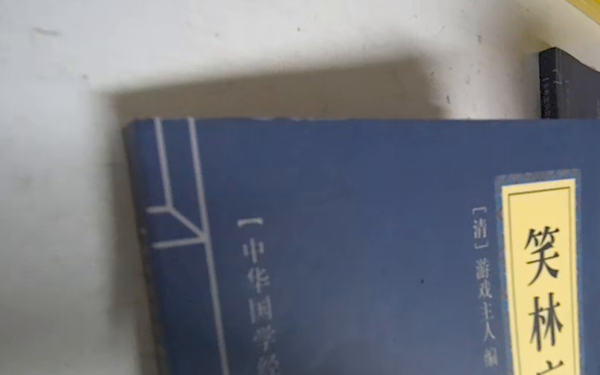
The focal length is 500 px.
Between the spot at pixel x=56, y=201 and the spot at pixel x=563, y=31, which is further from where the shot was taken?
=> The spot at pixel x=563, y=31.
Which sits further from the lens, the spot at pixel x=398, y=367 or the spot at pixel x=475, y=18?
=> The spot at pixel x=475, y=18.
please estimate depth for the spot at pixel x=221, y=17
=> 113 millimeters.
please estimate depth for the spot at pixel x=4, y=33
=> 84 millimeters.
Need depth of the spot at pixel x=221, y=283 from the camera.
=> 94 millimeters.
